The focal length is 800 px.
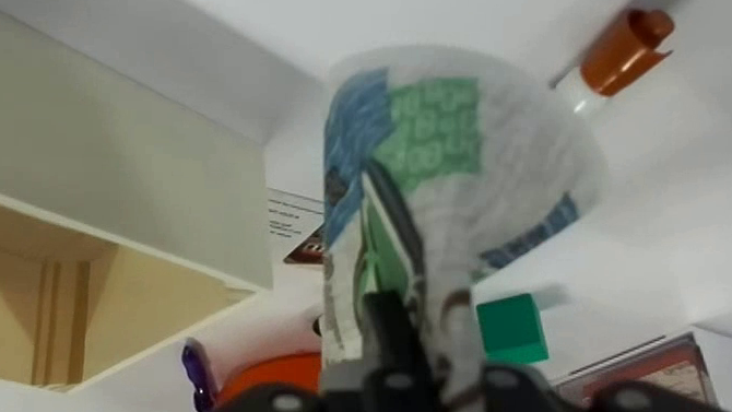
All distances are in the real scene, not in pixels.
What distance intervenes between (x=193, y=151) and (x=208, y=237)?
0.03 m

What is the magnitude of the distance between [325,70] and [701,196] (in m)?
0.20

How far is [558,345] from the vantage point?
1.696ft

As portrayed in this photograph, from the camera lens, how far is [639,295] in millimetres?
464

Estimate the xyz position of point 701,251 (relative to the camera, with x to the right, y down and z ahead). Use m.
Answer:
(0.167, 0.024, 0.427)

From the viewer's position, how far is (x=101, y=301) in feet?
1.09

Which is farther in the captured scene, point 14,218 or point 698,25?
point 14,218

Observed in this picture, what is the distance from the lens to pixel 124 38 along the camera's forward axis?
0.25 metres

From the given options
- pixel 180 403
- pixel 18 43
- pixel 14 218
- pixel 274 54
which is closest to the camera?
pixel 18 43

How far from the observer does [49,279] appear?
34.4 cm

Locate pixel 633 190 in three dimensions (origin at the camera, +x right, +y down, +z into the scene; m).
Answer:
(0.114, -0.006, 0.365)

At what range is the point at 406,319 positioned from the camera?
153 mm

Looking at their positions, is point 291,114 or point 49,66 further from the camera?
point 291,114

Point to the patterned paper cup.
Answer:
(434,129)

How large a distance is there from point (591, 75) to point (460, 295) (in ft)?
0.47

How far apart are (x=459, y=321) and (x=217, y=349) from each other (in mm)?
337

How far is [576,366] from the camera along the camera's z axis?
0.56m

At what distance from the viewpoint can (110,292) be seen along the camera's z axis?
1.081 ft
